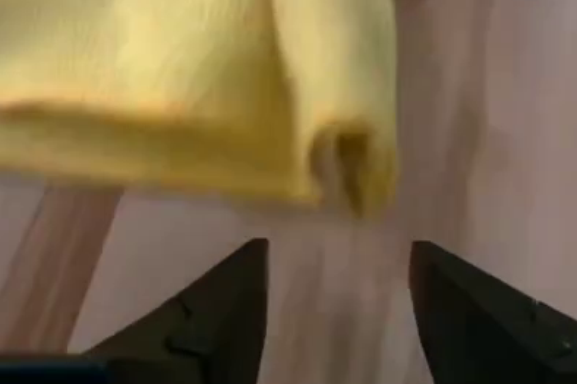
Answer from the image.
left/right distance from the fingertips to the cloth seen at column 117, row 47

58mm left

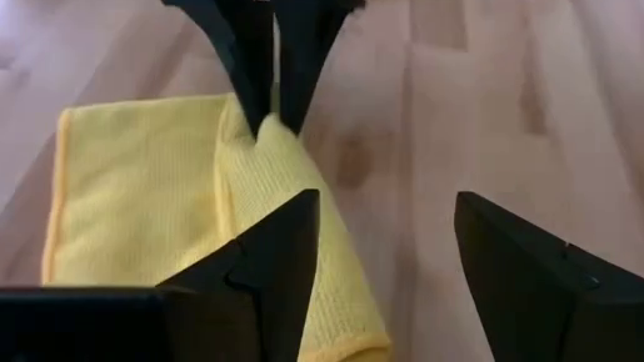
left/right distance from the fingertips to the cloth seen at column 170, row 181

99mm left

